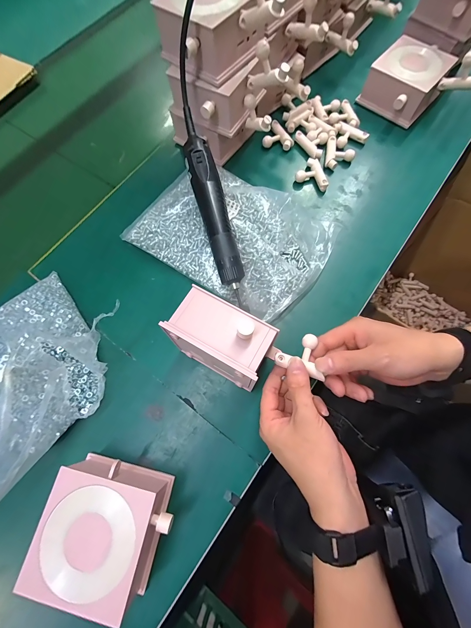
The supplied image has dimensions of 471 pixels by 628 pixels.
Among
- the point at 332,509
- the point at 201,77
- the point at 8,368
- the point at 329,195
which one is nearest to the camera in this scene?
the point at 332,509

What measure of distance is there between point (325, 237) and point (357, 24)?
549 mm

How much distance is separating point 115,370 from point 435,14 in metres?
0.754

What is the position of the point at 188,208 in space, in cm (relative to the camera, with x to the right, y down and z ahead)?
(-7.1, -15.9, 40.1)

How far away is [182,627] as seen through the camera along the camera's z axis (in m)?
0.395

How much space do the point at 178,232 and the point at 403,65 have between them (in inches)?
18.13

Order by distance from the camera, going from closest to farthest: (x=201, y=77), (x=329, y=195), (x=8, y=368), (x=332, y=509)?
(x=332, y=509)
(x=8, y=368)
(x=201, y=77)
(x=329, y=195)

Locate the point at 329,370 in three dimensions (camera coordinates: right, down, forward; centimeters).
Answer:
(9.9, 6.0, 27.9)

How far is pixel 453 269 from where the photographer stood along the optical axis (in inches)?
35.79

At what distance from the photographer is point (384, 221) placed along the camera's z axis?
414 mm

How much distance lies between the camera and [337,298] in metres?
0.374

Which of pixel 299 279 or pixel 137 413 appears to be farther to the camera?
pixel 299 279

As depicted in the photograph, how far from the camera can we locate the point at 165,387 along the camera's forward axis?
34.7cm

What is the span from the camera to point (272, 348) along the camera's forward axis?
0.303 meters

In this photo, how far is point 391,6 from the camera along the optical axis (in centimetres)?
47.6

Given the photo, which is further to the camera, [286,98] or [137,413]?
[286,98]

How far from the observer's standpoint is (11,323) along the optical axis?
0.332 m

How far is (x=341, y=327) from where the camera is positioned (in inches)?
11.75

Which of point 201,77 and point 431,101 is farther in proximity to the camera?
point 431,101

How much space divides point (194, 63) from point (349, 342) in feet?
1.320

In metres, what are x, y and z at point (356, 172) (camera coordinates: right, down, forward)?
(0.201, -0.235, 0.440)

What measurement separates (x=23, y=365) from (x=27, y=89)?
0.640 metres

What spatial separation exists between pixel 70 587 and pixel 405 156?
2.288ft
